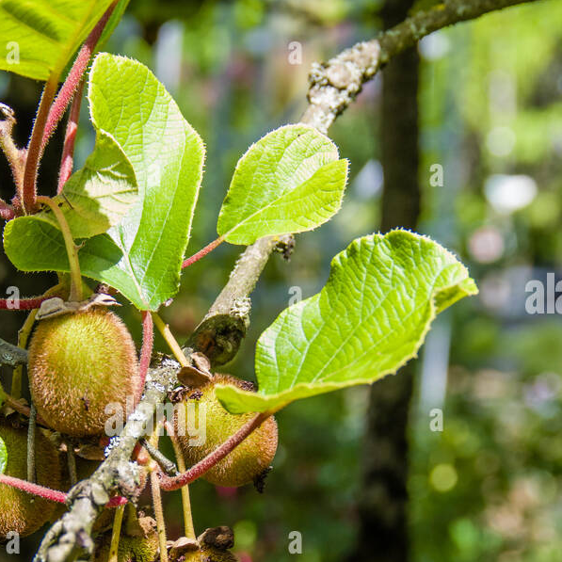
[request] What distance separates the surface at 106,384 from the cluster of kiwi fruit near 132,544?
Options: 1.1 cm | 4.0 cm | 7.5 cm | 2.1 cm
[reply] 7.5 cm
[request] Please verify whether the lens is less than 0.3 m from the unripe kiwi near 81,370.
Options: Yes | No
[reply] No
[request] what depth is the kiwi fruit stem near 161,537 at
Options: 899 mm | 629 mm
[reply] 629 mm
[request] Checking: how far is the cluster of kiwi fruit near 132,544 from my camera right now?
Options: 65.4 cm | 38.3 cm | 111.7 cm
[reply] 65.4 cm
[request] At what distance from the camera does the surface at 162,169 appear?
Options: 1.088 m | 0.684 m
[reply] 0.684 m
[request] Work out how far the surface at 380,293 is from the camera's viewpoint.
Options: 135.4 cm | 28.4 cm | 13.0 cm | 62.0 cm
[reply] 62.0 cm
